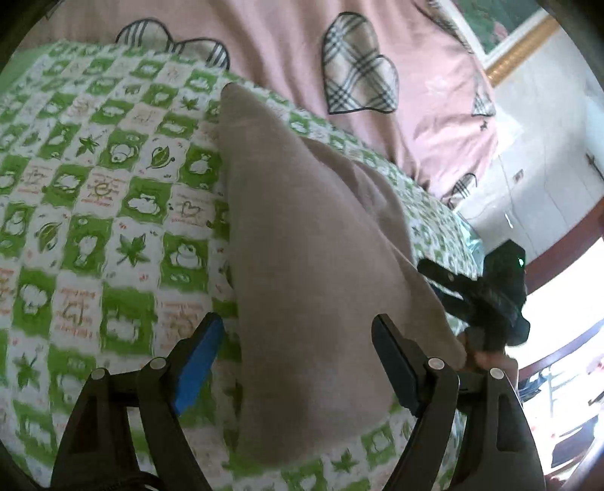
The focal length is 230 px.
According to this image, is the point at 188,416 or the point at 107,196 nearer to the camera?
the point at 188,416

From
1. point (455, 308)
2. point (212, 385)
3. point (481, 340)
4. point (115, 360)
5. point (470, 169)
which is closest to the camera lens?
point (115, 360)

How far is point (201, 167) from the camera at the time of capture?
0.614ft

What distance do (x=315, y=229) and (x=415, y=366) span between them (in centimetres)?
10.7

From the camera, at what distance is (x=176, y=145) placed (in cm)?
17.9

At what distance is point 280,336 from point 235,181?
11.4 cm

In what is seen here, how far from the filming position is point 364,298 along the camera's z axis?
16.5 centimetres

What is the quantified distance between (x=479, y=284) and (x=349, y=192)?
15.9 cm

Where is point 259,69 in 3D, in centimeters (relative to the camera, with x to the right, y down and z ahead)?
(-5.7, -27.6, 26.6)

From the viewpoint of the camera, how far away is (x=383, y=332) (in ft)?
0.32

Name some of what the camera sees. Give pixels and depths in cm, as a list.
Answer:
- beige garment (317, 264): 14.8 cm

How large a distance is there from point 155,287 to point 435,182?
68.4 centimetres

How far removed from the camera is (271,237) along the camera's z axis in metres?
0.15

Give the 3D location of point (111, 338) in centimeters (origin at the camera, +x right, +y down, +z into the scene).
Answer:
(-10.8, 4.9, 9.7)

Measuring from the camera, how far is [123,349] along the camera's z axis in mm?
99

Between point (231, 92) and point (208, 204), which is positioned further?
point (231, 92)

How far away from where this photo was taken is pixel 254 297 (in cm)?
13.7

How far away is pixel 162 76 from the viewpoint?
18.6 centimetres
